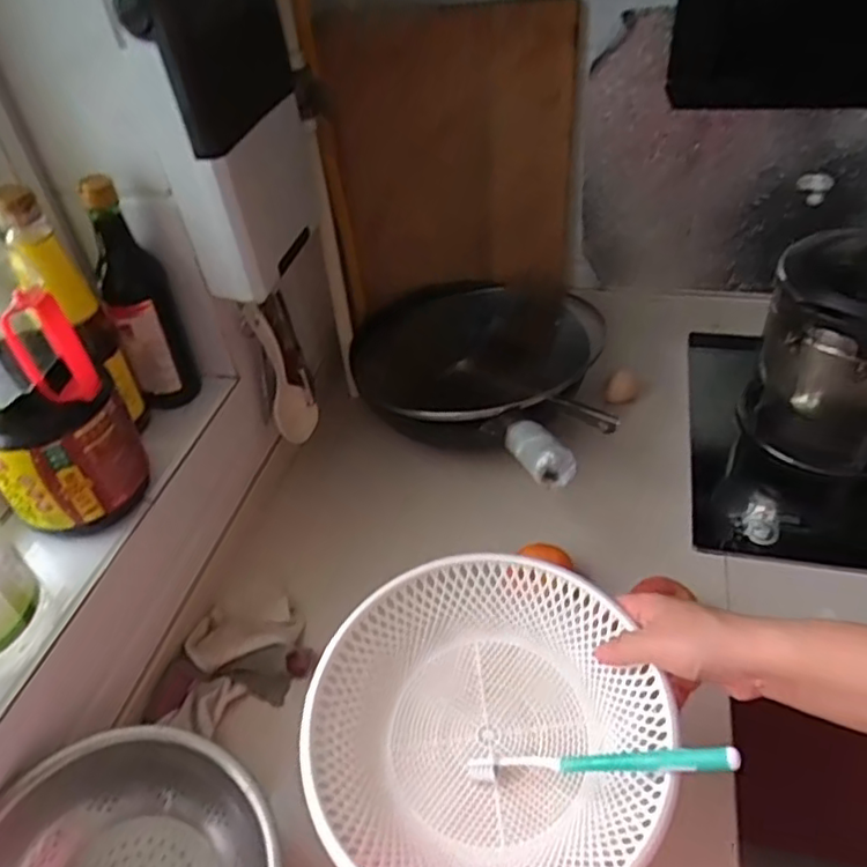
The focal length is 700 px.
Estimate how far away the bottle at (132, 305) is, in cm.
72.2
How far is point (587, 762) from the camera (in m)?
0.47
